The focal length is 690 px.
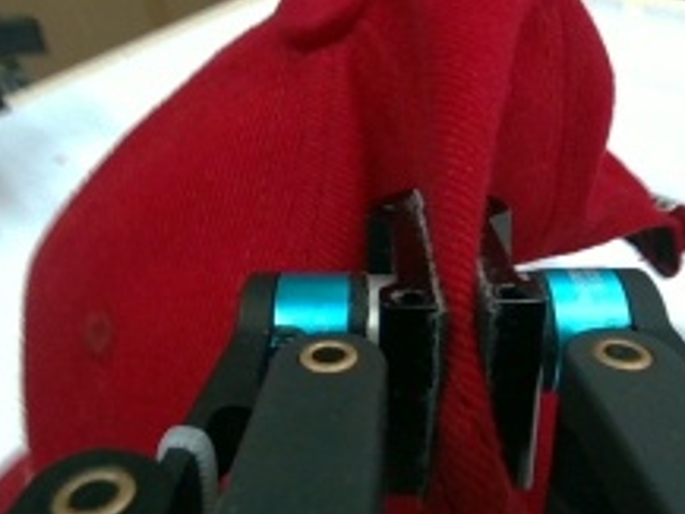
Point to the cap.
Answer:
(323, 187)

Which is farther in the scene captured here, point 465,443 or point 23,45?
point 23,45

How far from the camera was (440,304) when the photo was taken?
0.271 feet

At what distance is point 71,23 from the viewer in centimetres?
182.0

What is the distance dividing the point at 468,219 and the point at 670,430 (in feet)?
0.133

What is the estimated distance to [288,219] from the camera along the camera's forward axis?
0.143 meters

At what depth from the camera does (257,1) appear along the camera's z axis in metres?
0.659

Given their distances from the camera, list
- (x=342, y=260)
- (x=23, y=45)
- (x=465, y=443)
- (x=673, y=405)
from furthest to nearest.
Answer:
1. (x=23, y=45)
2. (x=342, y=260)
3. (x=465, y=443)
4. (x=673, y=405)

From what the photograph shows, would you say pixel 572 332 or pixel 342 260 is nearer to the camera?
pixel 572 332

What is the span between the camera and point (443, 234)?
0.302 ft

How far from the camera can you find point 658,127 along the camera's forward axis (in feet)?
1.261

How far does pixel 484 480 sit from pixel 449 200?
0.119 feet

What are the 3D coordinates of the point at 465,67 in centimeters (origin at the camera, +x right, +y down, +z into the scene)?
(2.0, -3.0, 10.7)

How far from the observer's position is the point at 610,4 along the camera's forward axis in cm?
52.0

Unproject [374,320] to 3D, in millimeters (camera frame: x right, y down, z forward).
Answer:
(4, 8, 85)

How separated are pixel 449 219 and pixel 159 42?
0.606 metres

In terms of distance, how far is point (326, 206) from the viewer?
13.9 centimetres

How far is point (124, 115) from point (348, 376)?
18.79 inches
